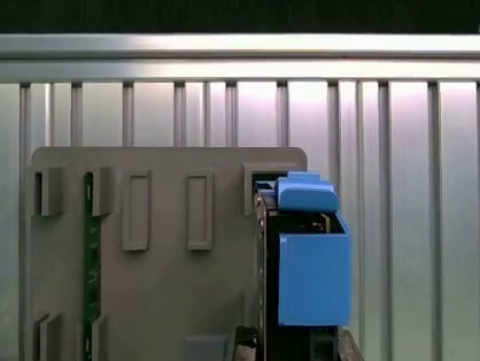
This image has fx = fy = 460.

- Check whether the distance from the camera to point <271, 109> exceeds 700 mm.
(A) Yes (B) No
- (B) No
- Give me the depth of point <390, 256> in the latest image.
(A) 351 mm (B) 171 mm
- (A) 351 mm
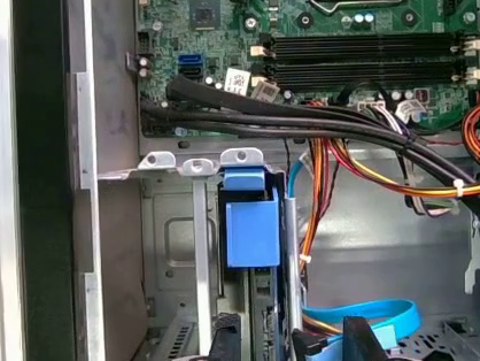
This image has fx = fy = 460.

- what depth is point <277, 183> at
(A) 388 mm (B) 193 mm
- (B) 193 mm
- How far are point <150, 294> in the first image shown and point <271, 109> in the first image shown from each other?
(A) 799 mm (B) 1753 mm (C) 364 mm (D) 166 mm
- (D) 166 mm
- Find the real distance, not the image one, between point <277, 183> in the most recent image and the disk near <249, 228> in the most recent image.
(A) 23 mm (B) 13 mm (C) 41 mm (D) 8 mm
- (A) 23 mm
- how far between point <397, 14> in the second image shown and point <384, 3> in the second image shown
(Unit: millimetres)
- 13 mm
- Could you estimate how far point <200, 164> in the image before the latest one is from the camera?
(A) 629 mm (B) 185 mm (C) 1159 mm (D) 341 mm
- (D) 341 mm
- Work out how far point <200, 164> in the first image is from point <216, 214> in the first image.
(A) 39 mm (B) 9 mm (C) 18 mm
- (A) 39 mm
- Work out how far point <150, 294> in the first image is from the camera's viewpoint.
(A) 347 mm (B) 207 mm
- (A) 347 mm
